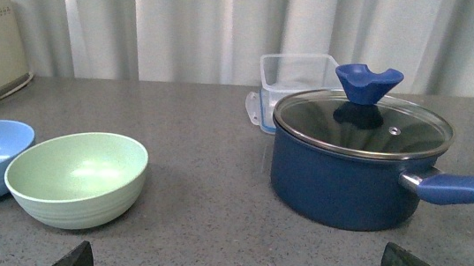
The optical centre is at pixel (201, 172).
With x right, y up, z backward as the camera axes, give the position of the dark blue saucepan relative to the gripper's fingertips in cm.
12.4, 3.4, -20.1

